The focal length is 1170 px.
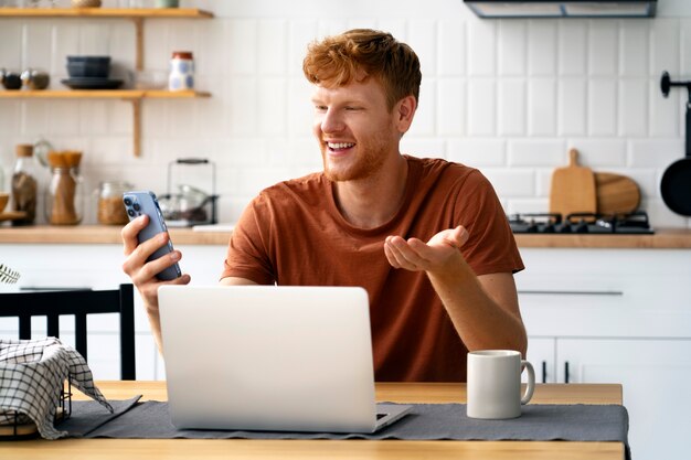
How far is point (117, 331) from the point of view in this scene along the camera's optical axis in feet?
12.7

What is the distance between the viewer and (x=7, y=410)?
156 cm

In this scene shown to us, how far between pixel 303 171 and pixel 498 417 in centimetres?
277

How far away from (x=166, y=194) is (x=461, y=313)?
2.55 meters

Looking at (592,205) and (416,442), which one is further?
(592,205)

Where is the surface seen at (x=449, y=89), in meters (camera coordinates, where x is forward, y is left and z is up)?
(4.27, -0.38, 0.51)

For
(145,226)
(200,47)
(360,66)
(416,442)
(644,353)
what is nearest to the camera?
(416,442)

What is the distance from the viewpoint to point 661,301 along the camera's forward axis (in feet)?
11.9

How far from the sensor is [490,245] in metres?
2.27

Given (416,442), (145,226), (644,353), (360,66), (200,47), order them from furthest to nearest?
(200,47) → (644,353) → (360,66) → (145,226) → (416,442)

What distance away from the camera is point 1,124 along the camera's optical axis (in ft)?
14.8

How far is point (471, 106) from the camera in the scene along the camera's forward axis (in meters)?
4.27

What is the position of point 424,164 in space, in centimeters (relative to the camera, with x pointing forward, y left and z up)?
(248, -17, 14)

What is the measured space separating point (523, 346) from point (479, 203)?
1.05 ft

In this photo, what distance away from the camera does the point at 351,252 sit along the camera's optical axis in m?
2.33

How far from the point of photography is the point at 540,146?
13.9 feet

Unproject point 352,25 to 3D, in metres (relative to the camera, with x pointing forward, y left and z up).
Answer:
(4.29, -0.03, 0.75)

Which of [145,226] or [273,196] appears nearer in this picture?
[145,226]

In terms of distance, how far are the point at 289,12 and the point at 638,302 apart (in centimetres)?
167

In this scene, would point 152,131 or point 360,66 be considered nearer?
point 360,66

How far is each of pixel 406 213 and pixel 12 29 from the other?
265cm

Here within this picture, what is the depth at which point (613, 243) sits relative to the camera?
3633 mm

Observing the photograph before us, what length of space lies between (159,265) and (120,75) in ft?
8.66
